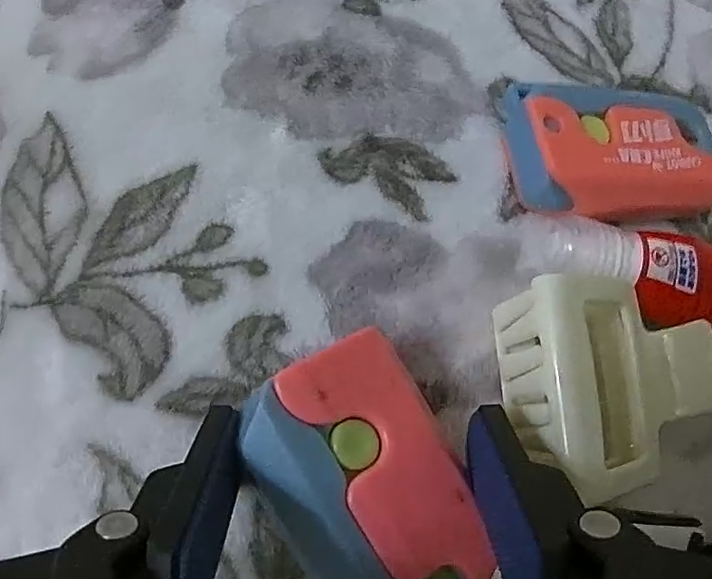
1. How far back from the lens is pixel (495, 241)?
I'd say 5.8in.
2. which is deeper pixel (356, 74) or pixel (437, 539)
Pixel (356, 74) is more distant.
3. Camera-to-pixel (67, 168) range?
5.3in.
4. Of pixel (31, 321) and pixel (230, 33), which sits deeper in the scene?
Farther: pixel (230, 33)
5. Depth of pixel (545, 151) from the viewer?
Estimated at 5.2in.
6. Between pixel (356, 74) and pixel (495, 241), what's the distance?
About 2.5in.
